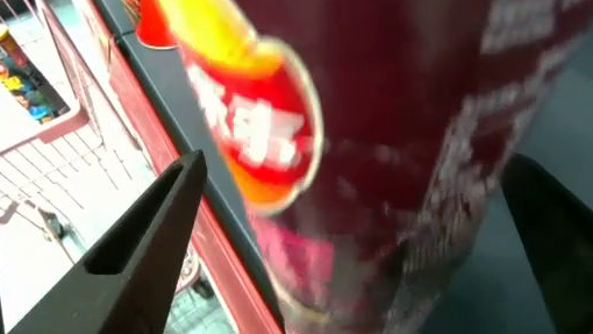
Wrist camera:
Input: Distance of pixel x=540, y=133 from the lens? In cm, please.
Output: 25.7 centimetres.
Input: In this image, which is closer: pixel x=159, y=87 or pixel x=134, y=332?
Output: Pixel x=134, y=332.
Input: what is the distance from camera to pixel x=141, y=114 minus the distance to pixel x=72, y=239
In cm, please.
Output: -104.1 centimetres.
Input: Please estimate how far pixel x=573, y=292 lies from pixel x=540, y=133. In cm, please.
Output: 21.2 centimetres.
